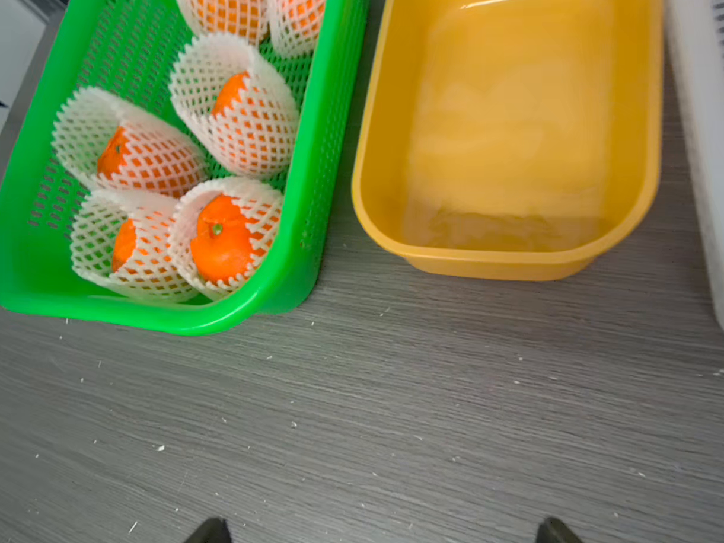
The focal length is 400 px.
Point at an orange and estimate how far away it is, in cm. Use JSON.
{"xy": [221, 245], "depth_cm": 25.2}
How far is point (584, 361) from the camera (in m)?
0.243
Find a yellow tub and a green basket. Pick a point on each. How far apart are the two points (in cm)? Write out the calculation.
Yellow tub: at (506, 166), depth ~ 28.9 cm
Green basket: at (122, 32), depth ~ 35.9 cm
Gap across the image ~ 35.3 cm
Depth gap = 35.9 - 28.9 = 7.0 cm
Distance = sqrt(gap across the image**2 + depth gap**2) = sqrt(35.3**2 + 7.0**2) = 36.0 cm
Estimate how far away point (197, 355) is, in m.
0.336
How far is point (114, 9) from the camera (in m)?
0.352
